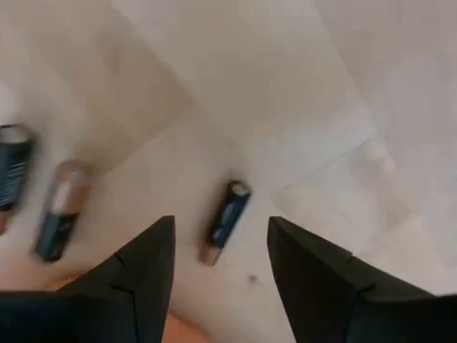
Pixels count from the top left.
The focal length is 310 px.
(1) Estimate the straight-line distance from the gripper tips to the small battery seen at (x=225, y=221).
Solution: about 0.9 inches
